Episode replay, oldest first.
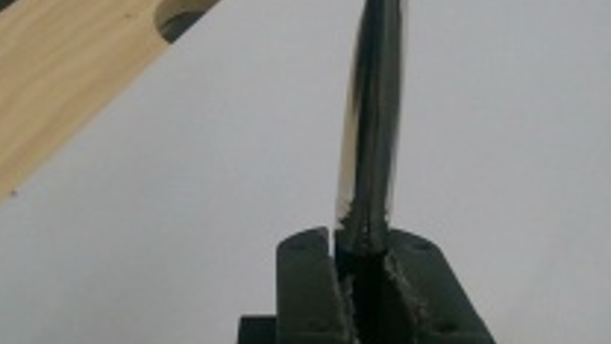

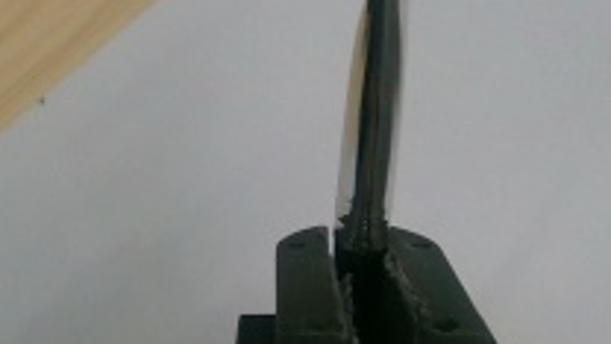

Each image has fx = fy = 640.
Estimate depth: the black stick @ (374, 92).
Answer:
About 3.7 inches.
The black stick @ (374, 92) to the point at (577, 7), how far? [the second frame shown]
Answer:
Approximately 9.8 inches.
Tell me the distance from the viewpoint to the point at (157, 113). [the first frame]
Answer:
12.1 inches.
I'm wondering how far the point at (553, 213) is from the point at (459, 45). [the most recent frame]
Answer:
My estimate is 3.3 inches.
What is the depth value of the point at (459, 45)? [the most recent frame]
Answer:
The point at (459, 45) sits about 11.2 inches away.
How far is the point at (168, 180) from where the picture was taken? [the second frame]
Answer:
That's 9.3 inches.
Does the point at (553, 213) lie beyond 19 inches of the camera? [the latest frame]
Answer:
No.
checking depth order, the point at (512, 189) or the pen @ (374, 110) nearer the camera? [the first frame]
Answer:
That would be the pen @ (374, 110).
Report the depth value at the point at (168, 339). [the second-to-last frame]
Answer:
It's roughly 9.8 inches from the lens.
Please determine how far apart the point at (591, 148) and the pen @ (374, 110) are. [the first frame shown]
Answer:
Best guess: 10.8 inches.
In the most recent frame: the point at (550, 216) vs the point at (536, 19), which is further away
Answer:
That's the point at (536, 19).
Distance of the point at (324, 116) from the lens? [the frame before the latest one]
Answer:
It's 12.6 inches away.
